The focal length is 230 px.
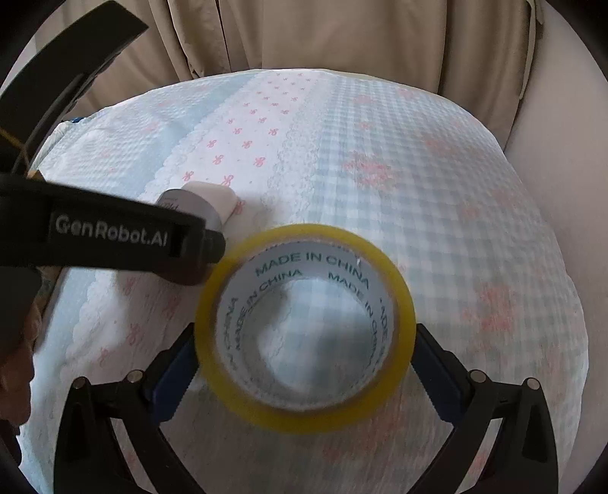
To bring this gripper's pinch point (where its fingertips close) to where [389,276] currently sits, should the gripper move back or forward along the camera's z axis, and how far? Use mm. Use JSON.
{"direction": "back", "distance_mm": 30}

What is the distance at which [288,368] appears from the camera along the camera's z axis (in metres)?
0.119

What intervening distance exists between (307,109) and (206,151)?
168 mm

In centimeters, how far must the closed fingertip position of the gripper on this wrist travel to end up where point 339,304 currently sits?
2.2

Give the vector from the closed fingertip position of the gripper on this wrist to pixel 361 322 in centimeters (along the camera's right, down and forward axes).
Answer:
(3.2, 0.1, 0.2)

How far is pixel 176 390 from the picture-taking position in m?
0.067

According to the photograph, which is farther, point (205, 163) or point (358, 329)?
point (205, 163)

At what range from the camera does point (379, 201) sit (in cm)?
19.1

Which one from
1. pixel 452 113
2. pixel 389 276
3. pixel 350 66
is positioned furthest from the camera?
pixel 350 66

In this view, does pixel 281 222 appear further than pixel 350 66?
No

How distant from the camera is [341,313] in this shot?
13.4cm

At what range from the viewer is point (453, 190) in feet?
0.670

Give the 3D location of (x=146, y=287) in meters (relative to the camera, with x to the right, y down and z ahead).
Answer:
(-0.118, 0.022, 0.142)

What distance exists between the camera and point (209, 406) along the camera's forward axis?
0.100 meters

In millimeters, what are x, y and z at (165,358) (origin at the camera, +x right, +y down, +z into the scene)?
(-53, 38, 70)

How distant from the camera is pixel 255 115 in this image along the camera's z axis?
0.965ft

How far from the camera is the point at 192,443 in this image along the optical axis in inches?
3.42

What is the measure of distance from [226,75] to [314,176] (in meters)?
0.494

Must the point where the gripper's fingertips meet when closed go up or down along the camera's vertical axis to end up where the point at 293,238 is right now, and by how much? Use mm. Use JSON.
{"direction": "up", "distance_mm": 46}

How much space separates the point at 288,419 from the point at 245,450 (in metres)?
0.048

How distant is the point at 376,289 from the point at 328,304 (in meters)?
0.041

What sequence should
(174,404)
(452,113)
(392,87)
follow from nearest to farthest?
(174,404)
(452,113)
(392,87)

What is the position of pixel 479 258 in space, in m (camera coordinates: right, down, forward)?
(0.147, 0.001, 0.156)

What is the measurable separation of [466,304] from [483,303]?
0.061ft

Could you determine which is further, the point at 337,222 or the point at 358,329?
the point at 337,222

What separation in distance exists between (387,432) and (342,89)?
49.3 cm

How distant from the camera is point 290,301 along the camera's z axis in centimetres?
13.6
